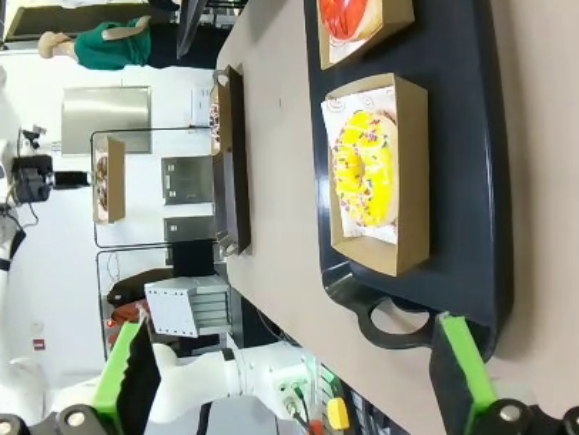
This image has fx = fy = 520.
Depth of pixel <337, 12> from the viewer?
A. 0.4 m
B. 0.2 m
C. 0.3 m
D. 0.1 m
Answer: A
Is pixel <62, 261> nearer than 2.8 m to the camera or not?
A. No
B. Yes
Answer: A
So which is further, pixel <320, 129> or pixel <72, 74>?
A. pixel <320, 129>
B. pixel <72, 74>
Answer: B
distance from camera to pixel <72, 87>?
A. 4.4 m
B. 6.5 m
C. 2.9 m
D. 9.8 m
Answer: A
